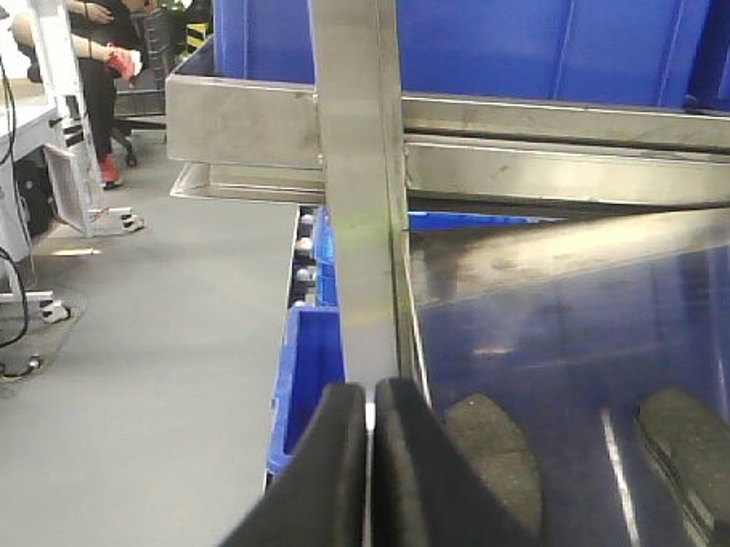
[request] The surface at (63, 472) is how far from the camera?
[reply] ~159.1 centimetres
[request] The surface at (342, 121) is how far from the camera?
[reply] ~60.7 centimetres
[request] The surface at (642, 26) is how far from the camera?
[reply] ~68.3 centimetres
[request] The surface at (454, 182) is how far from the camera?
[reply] ~64.0 centimetres
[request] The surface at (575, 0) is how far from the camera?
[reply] ~67.5 centimetres
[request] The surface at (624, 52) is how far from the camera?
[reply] ~69.3 centimetres
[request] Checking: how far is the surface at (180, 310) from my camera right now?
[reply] ~218.0 centimetres
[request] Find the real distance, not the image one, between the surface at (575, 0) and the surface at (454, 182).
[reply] ~19.7 centimetres
